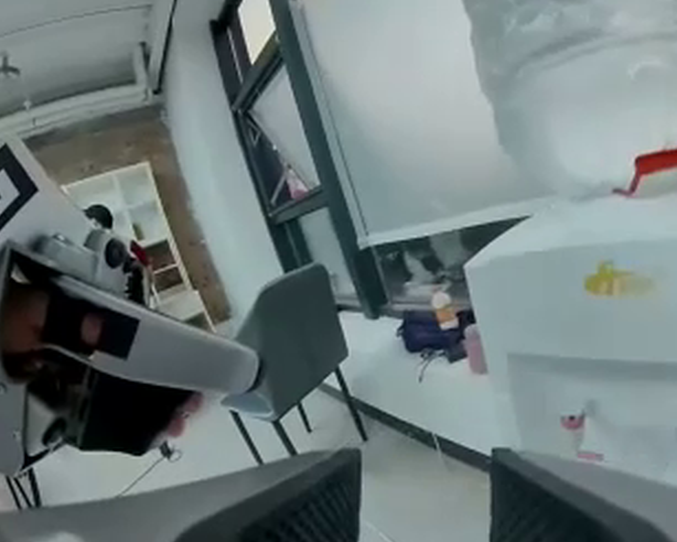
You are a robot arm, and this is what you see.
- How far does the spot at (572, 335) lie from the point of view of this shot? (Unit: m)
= 0.231
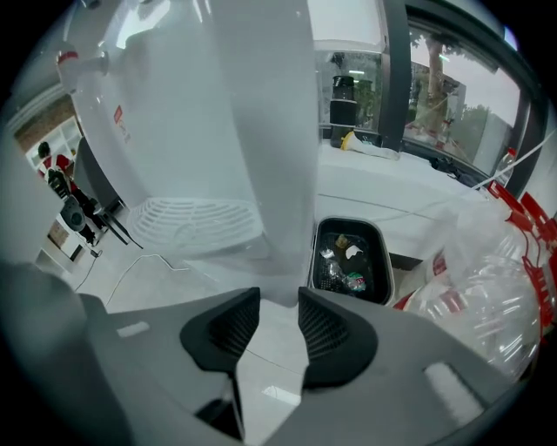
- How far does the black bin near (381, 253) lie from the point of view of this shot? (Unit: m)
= 0.294
